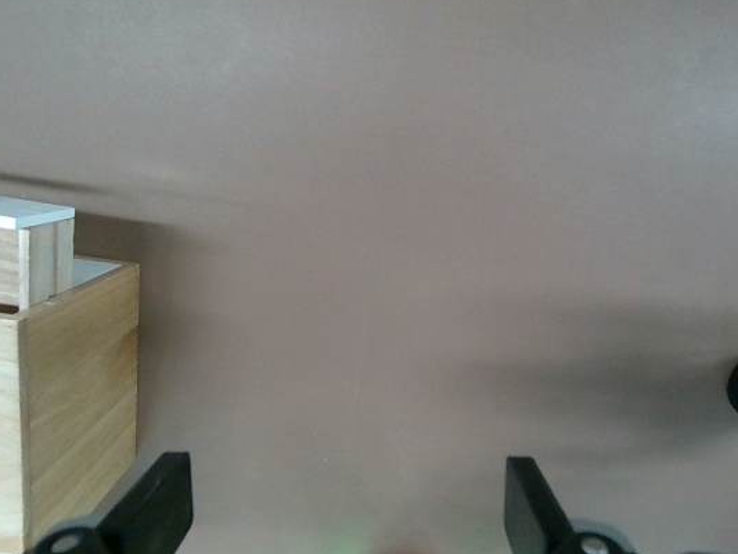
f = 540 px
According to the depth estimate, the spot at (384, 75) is 22 inches from the camera.
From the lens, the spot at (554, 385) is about 25 inches away.
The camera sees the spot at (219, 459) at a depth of 26 inches.
